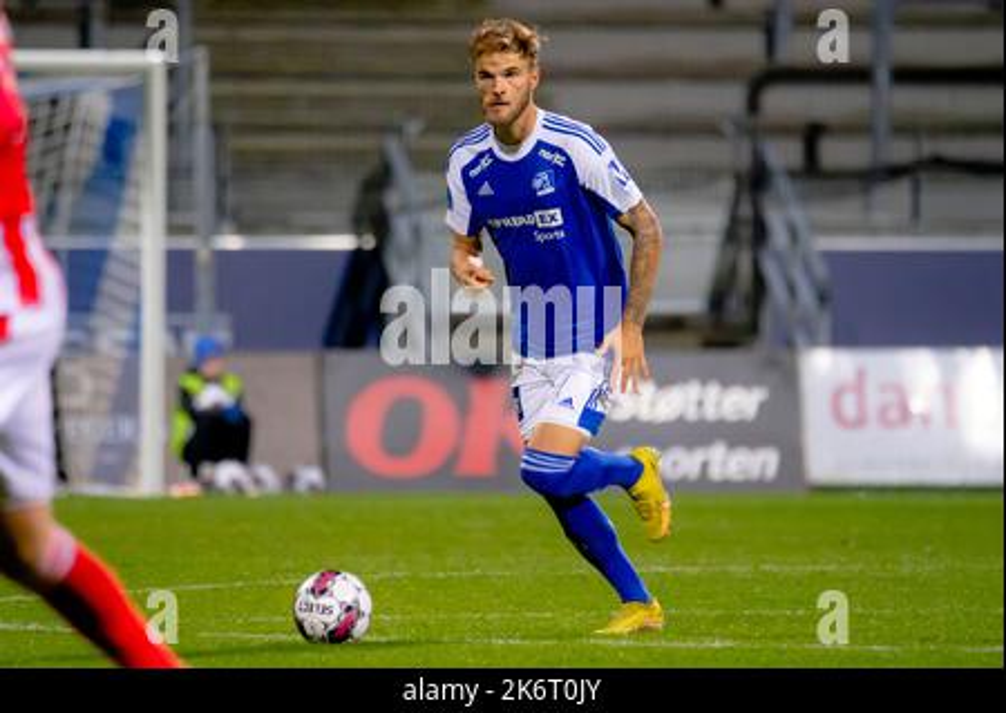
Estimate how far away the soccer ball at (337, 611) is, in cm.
1735.9
